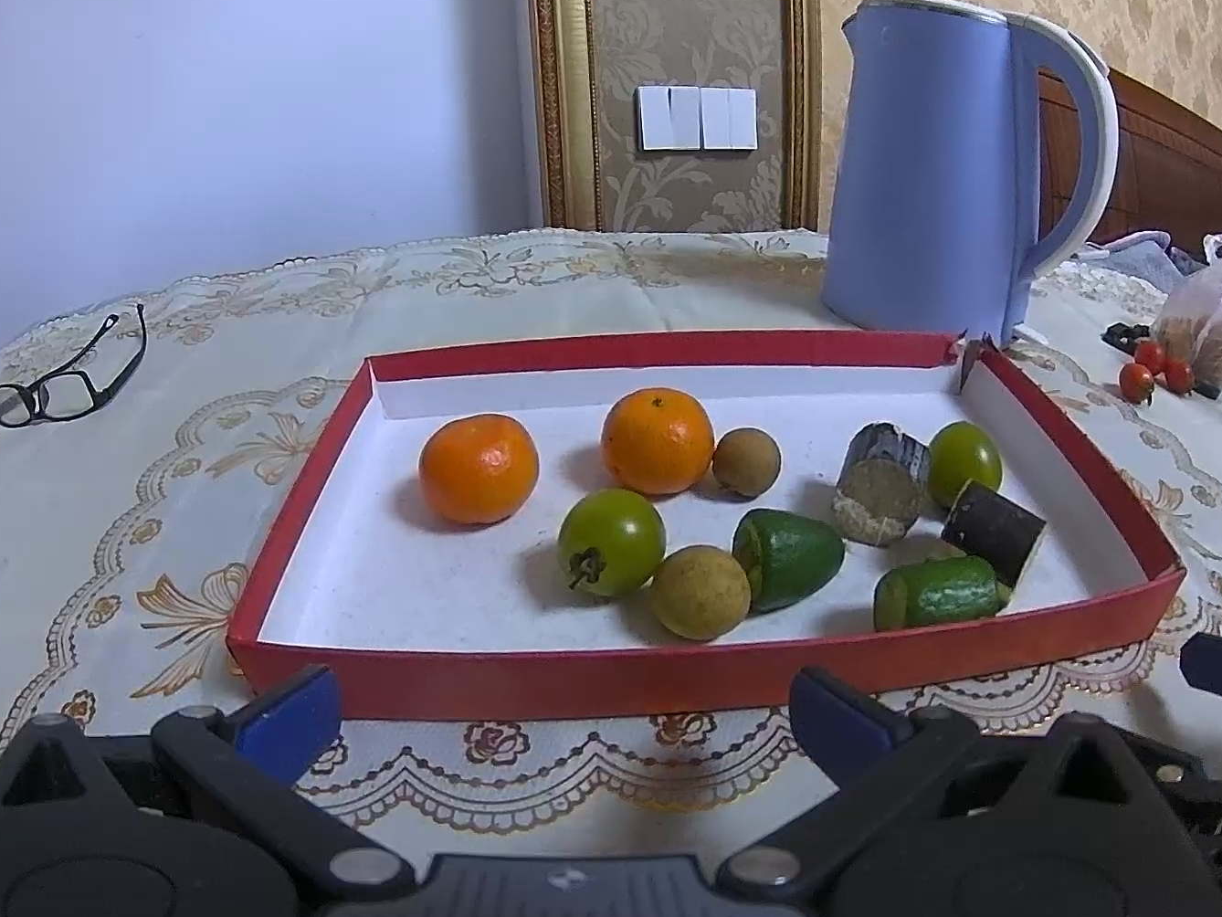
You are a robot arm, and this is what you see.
the on-screen vertical direction for getting the red tray at <430, 618> to the small brown round fruit at <745, 461> is up
With respect to the yellow-green round fruit at <700, 589>, the red tray at <430, 618> is positioned to the left in the frame.
For the red tray at <430, 618> to get to the small brown round fruit at <745, 461>, it must be dragged across the image to the right.
